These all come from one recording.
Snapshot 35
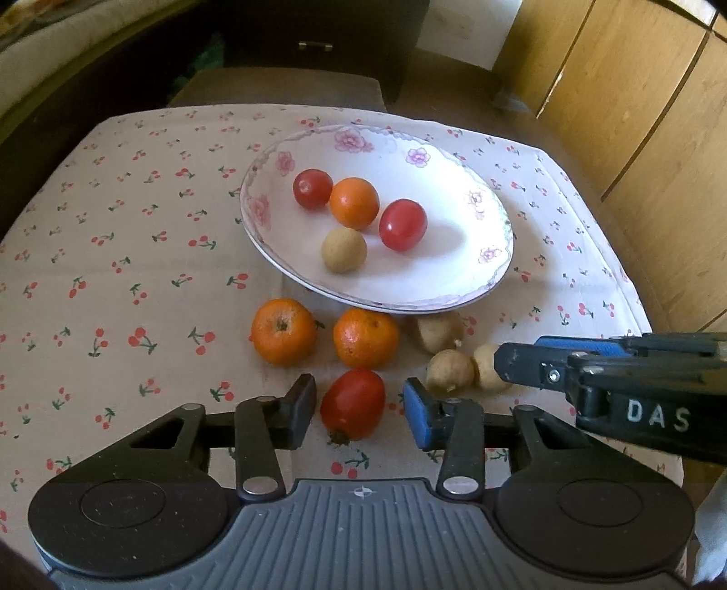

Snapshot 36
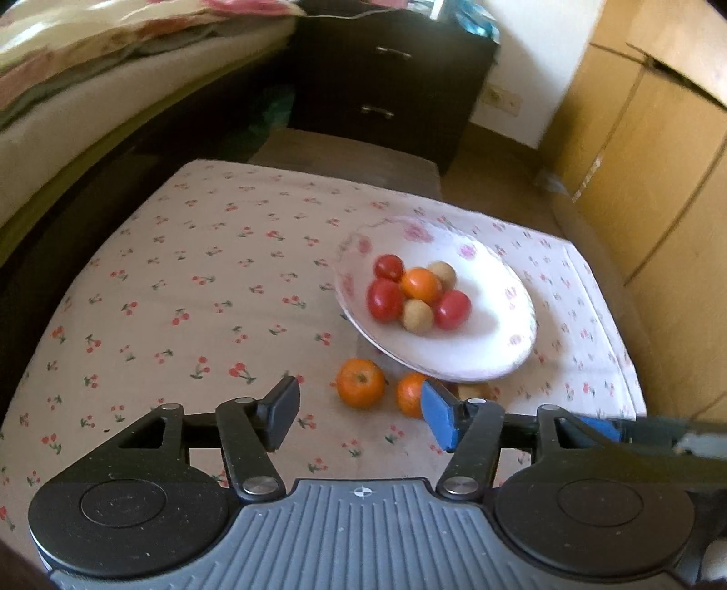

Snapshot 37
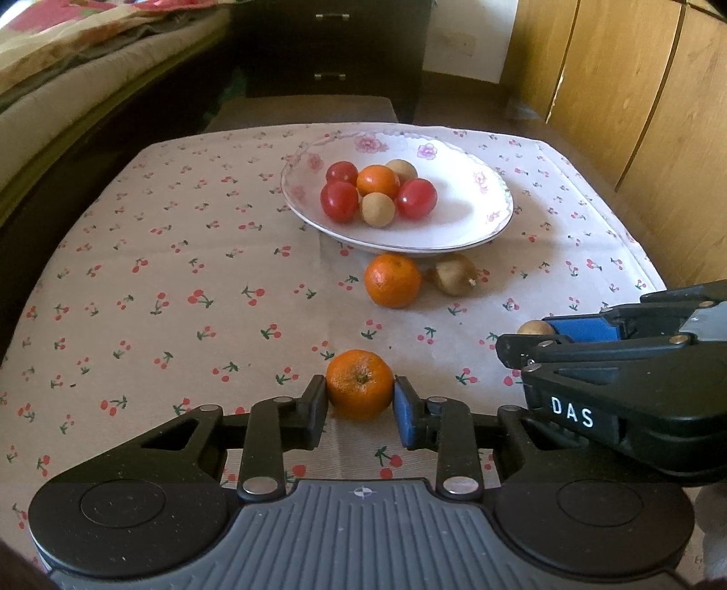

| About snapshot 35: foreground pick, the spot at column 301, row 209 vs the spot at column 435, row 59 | spot at column 301, row 209 |
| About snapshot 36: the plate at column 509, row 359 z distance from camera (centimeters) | 25.3 |
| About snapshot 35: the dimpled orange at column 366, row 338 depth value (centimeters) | 16.6 |
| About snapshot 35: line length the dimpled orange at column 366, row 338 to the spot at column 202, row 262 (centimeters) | 11.5 |
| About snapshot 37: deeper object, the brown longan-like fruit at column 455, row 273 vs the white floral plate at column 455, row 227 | white floral plate |
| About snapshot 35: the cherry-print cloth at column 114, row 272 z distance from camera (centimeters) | 17.7 |
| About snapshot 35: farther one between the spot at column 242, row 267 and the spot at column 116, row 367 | spot at column 242, row 267 |
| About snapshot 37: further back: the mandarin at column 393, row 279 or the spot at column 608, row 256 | spot at column 608, row 256 |
